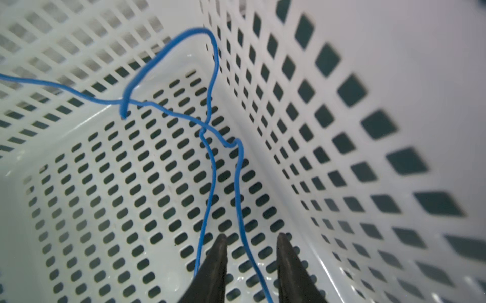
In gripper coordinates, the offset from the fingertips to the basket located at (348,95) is 0.027 m to the right, 0.078 m up and 0.015 m back.
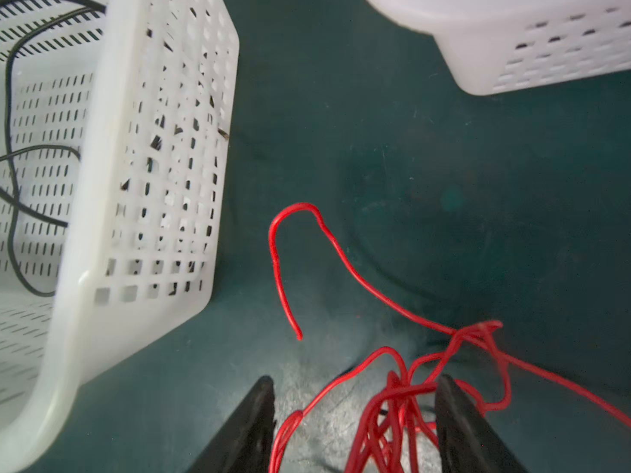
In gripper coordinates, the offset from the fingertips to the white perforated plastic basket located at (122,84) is 0.077 m to the left, 0.084 m up and 0.048 m forward.
